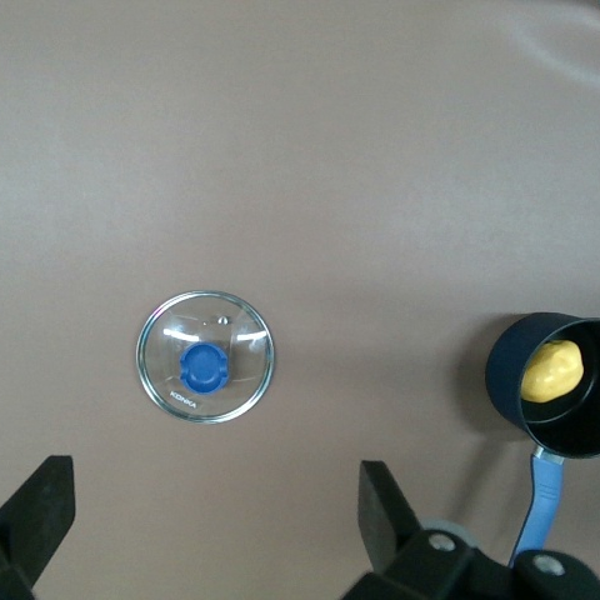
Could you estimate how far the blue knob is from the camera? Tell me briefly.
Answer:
I'd say 55.4 cm.
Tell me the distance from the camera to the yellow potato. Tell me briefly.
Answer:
Roughly 58.2 cm from the viewpoint.
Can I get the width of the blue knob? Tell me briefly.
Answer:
5.2 cm or so.
